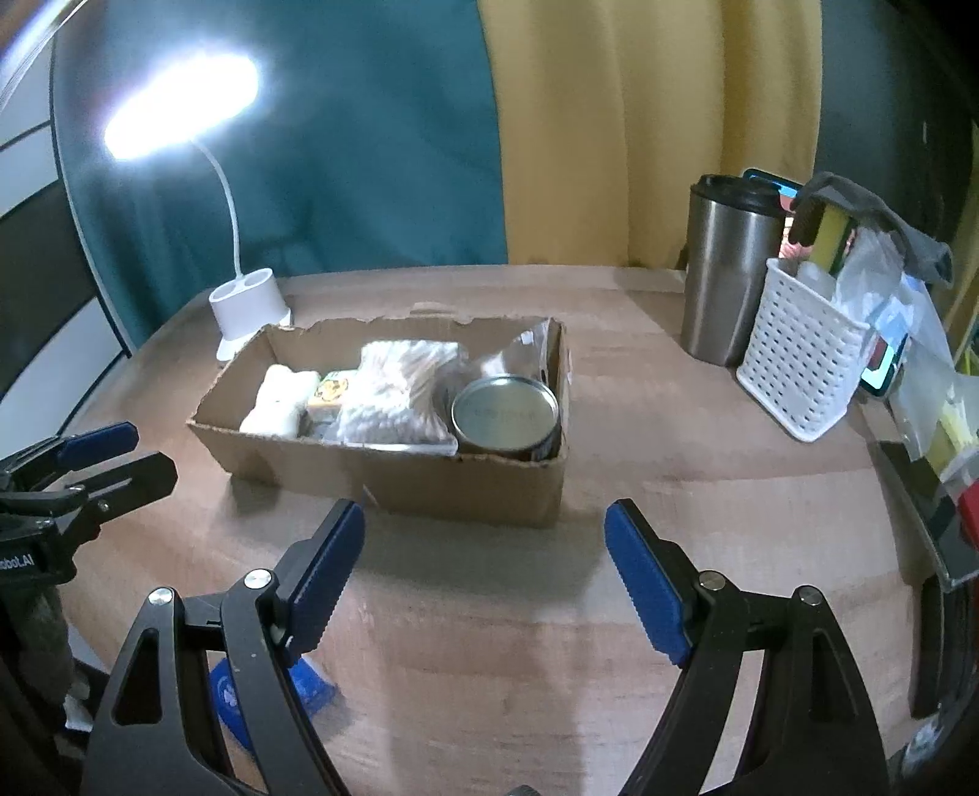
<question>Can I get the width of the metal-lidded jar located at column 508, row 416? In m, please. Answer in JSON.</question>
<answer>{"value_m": 0.056}</answer>
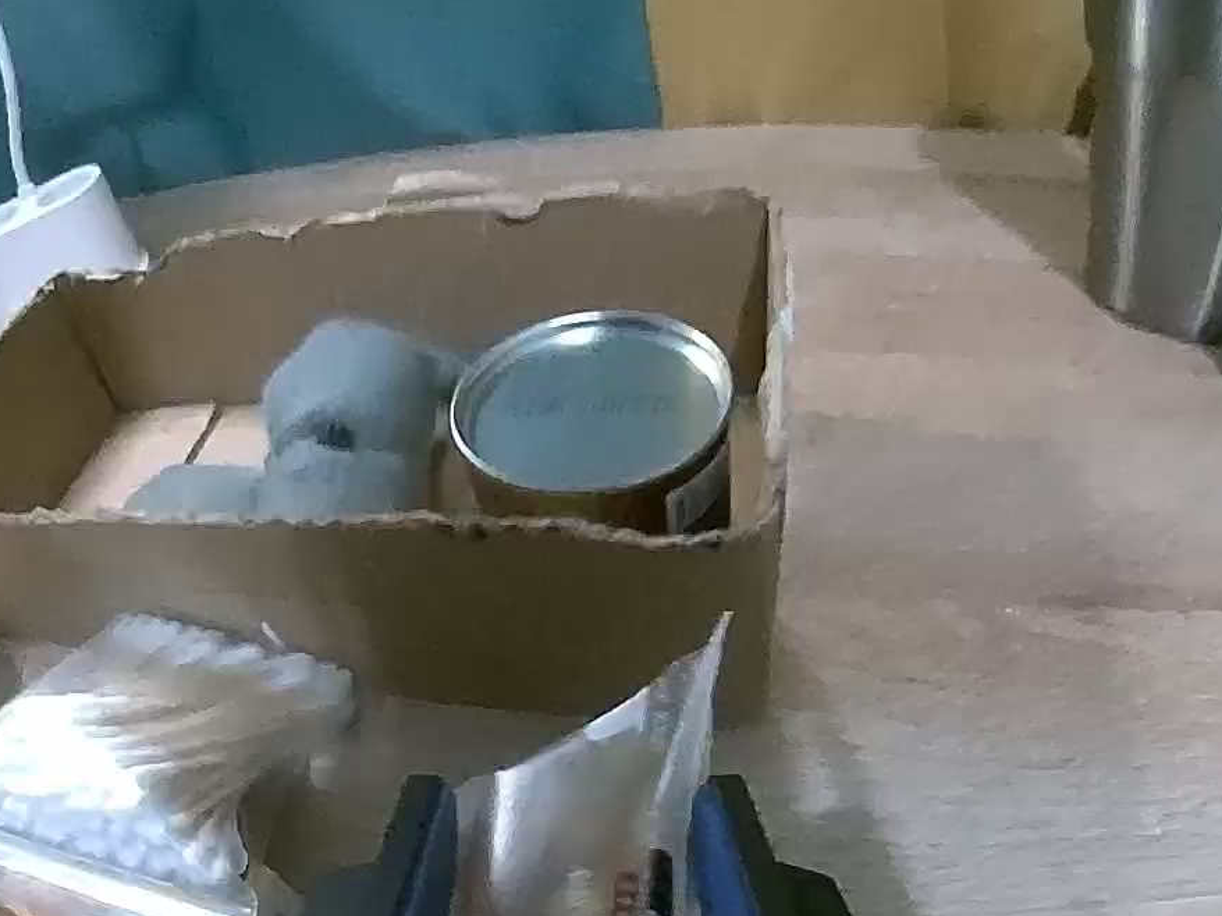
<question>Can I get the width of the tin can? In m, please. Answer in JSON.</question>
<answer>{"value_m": 0.053}</answer>
